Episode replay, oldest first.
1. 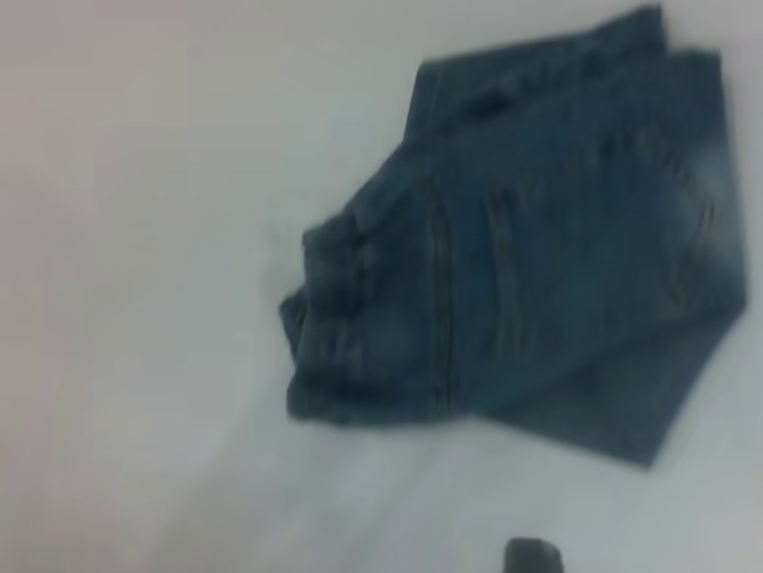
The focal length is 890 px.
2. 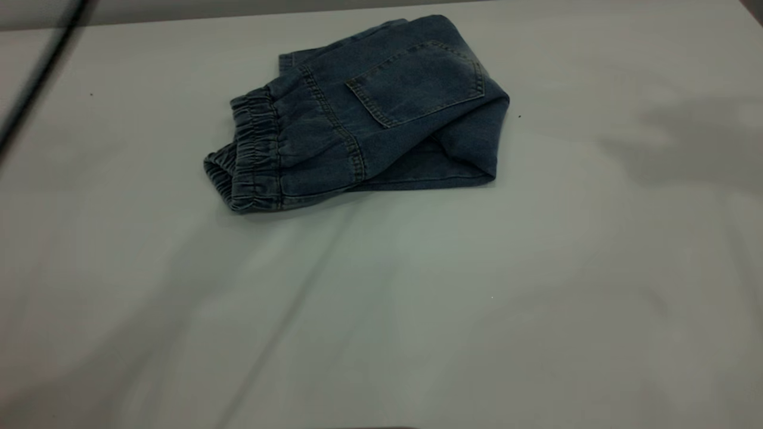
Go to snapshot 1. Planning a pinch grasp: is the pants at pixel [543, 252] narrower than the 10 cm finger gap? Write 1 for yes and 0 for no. 0
